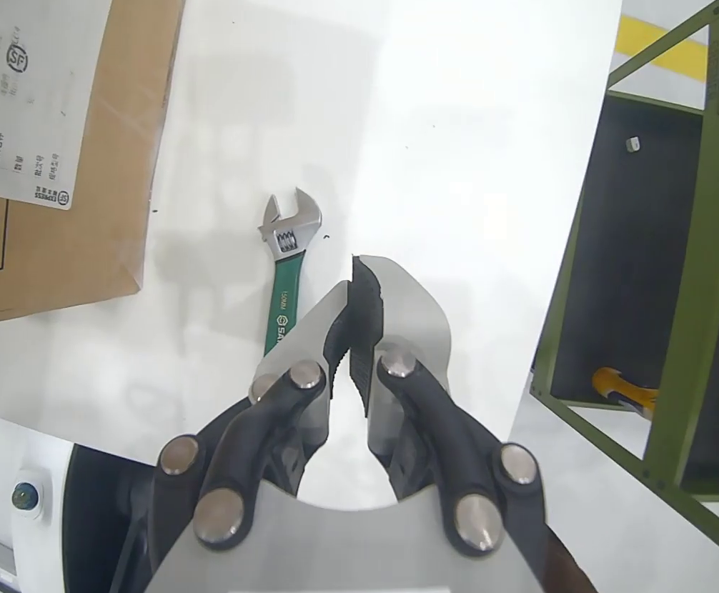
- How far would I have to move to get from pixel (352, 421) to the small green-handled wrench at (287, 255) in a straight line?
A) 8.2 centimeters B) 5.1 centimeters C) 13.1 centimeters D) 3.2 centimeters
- C
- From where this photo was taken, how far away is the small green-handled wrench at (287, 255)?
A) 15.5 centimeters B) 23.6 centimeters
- B
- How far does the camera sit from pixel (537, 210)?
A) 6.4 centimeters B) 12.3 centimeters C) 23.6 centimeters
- C
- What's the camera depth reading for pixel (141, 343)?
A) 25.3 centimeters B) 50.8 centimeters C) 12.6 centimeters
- A
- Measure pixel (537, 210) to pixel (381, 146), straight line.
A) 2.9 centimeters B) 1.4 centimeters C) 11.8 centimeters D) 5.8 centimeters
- C
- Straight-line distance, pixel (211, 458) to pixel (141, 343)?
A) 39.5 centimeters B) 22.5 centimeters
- B
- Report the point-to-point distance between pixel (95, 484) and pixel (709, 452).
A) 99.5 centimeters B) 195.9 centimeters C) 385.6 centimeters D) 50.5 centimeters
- A
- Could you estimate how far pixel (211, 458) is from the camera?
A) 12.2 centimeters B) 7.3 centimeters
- B
